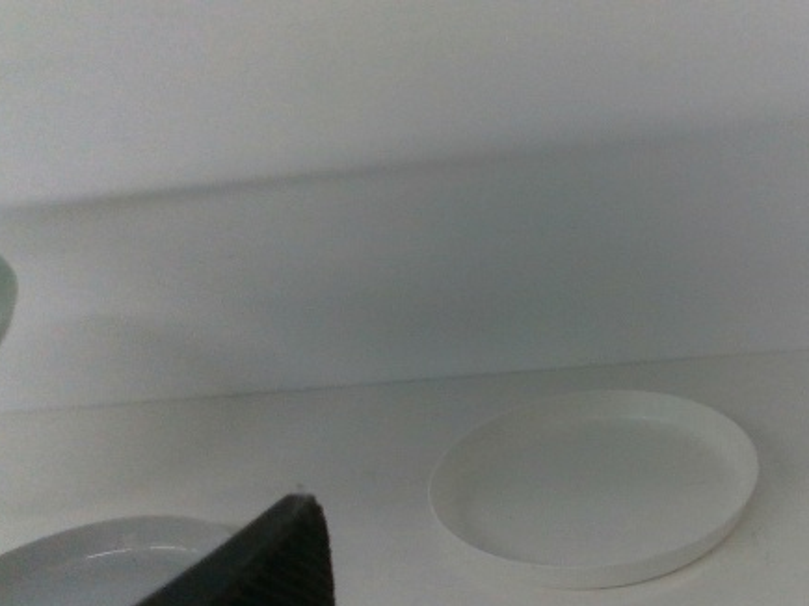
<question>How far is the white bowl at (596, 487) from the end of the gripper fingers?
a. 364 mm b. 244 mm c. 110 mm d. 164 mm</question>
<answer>a. 364 mm</answer>
